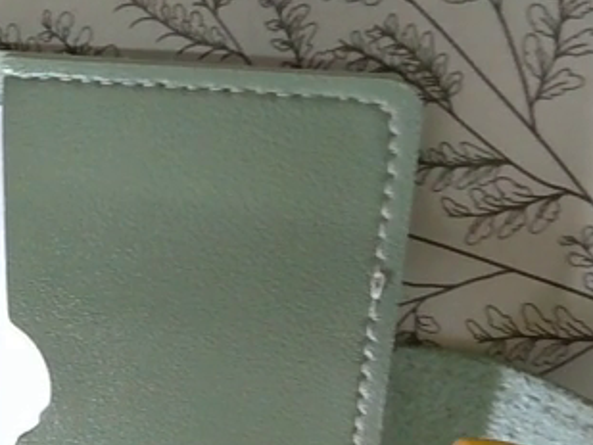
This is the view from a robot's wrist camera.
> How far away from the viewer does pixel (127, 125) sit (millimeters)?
approx. 101 millimeters
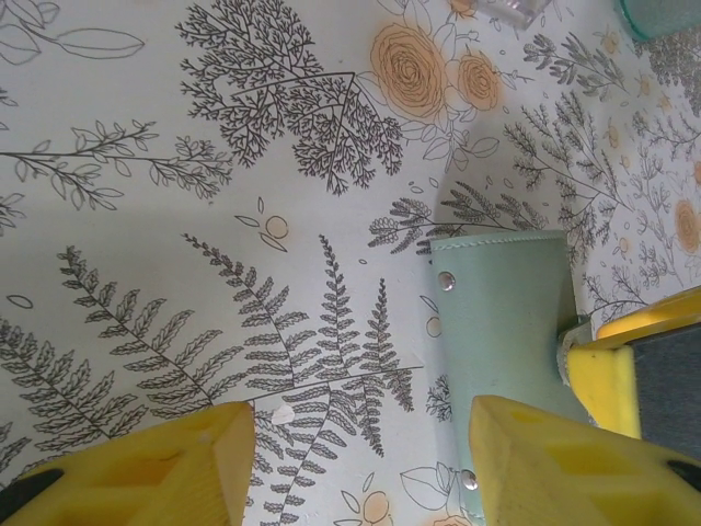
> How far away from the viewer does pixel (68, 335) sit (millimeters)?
approx. 103 millimeters
